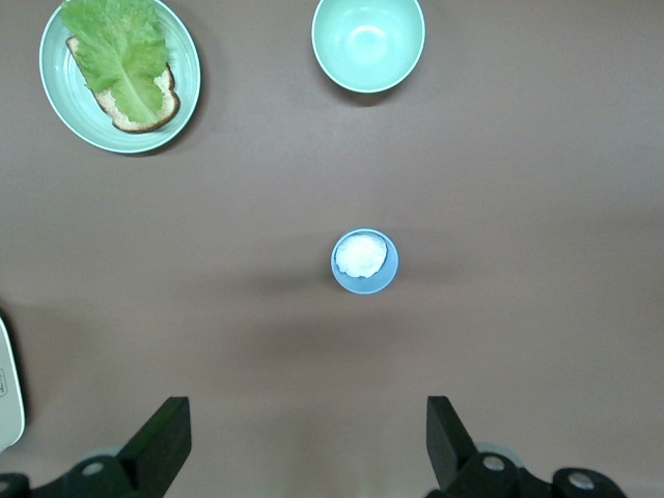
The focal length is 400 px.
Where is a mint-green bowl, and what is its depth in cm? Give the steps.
Position in the image: (367, 42)
Endpoints: (313, 46), (422, 46)
Size in pixels = 422 - 313 = 109 px
True size ~ 13.1 cm
Distance from the camera = focal length * true size / size in pixels = 400 * 13.1 / 109 = 48.1 cm
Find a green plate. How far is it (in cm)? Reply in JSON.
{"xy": [73, 101], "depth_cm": 51.9}
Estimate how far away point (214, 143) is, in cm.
54.3
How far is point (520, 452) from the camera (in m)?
0.64
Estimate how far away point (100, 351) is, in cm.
59.3
